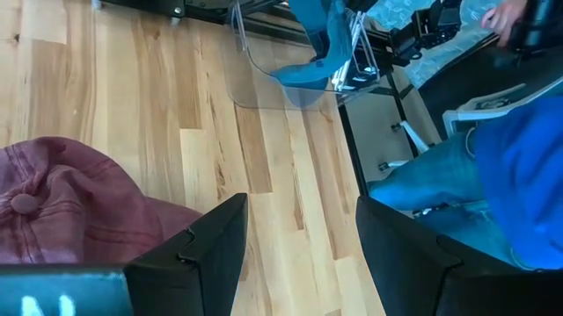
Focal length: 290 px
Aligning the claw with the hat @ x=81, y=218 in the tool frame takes 17.8 centimetres left and 7.0 centimetres down.
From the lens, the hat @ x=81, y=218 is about 23.4 centimetres away.
